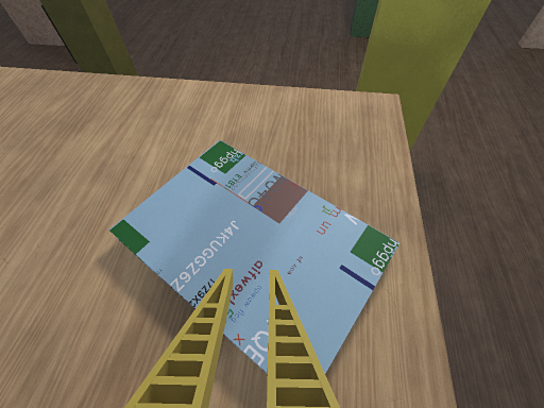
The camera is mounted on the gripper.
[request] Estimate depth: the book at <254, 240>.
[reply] approximately 22.9 cm
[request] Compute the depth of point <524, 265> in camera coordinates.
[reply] approximately 121.1 cm
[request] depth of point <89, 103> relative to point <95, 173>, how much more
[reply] approximately 6.7 cm
